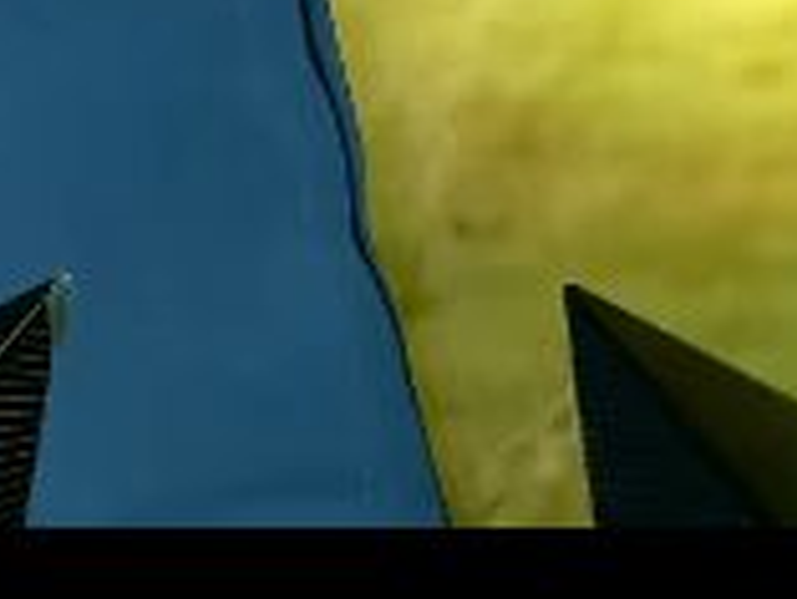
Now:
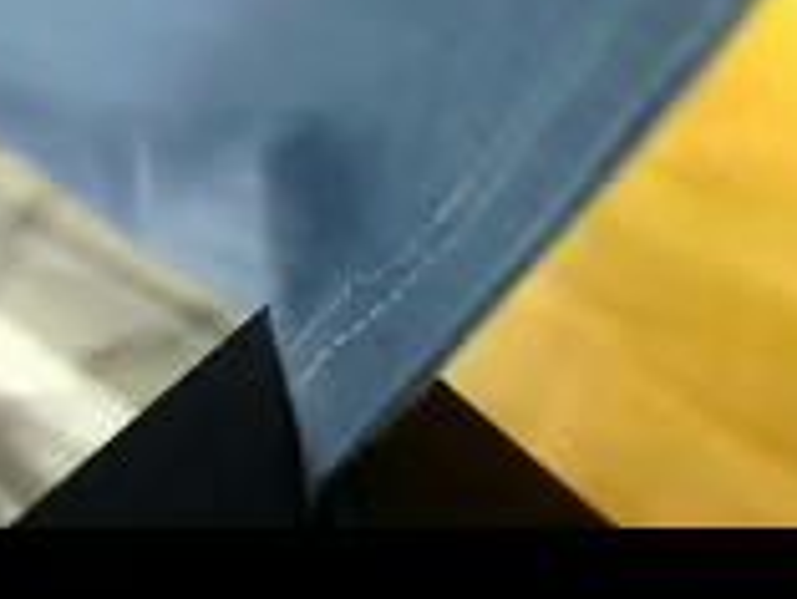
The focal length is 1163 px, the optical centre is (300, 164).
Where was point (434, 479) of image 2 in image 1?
on the gripper
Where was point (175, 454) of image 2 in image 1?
on the gripper
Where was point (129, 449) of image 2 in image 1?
on the gripper
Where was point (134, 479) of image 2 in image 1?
on the gripper
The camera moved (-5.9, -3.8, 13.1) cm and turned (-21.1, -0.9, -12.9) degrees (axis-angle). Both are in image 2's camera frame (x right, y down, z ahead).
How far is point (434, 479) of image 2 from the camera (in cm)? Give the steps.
In image 1: it moves with the camera, so can't triangulate
Estimated depth ≈ 12.9 cm
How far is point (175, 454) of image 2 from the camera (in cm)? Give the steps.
In image 1: it moves with the camera, so can't triangulate
Estimated depth ≈ 13.3 cm
